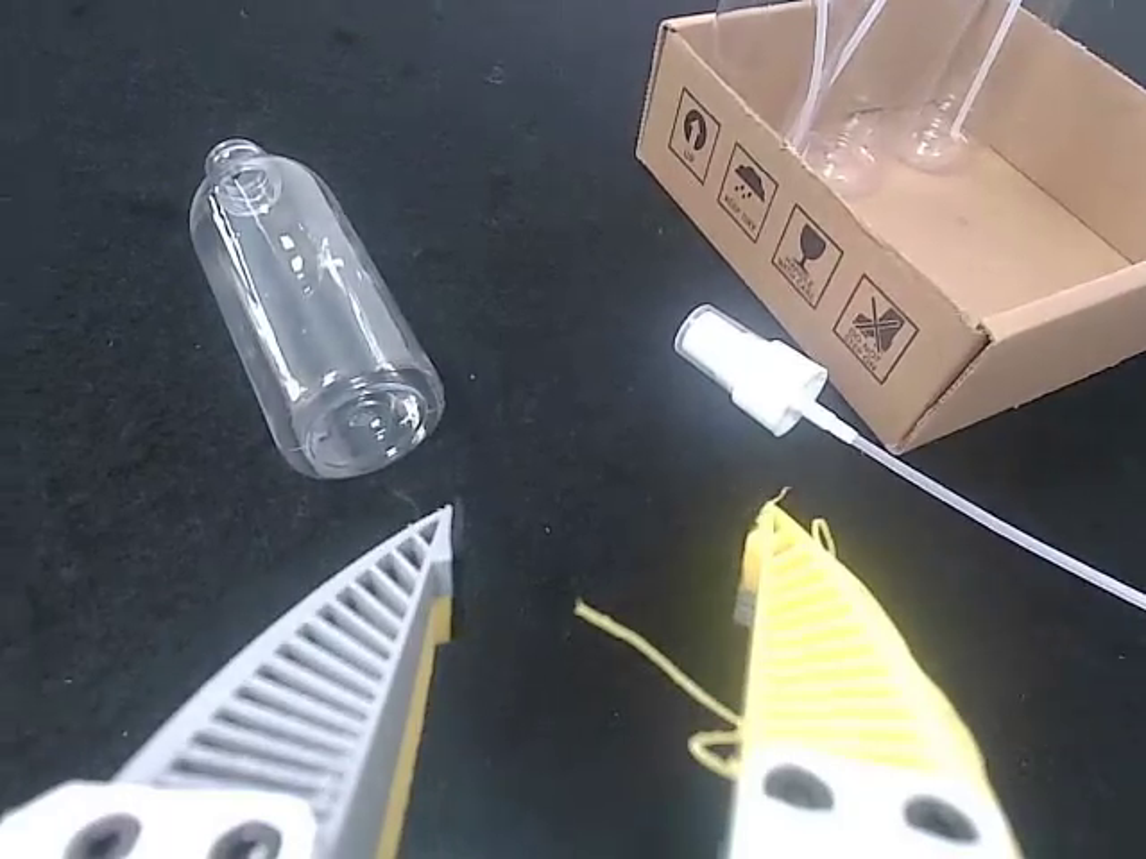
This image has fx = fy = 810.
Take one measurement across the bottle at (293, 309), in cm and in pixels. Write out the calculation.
Real size ≈ 4.2 cm
Opposite edges: (235, 343), (373, 264)
Size in pixels = √((373 - 235)² + (343 - 264)²) = 159 px
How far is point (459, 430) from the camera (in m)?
0.230
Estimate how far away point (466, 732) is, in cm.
18.0
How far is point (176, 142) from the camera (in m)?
0.295
